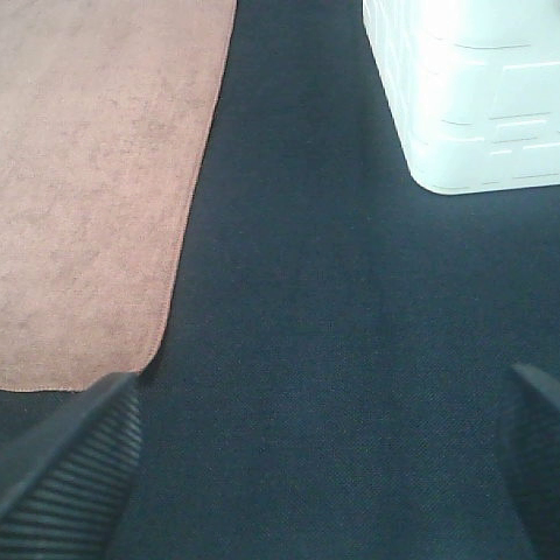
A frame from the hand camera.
To touch the bin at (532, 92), the robot must shift its gripper 15.5 cm to the right, 3.6 cm up and 31.4 cm forward.
